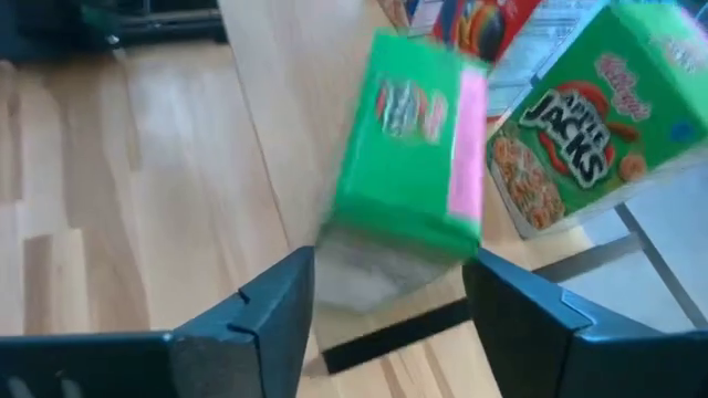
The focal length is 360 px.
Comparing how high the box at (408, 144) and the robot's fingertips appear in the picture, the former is higher.
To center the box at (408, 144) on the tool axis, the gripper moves 0.3 cm to the right and 3.4 cm up.
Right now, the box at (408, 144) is 3.5 cm from the gripper tips.
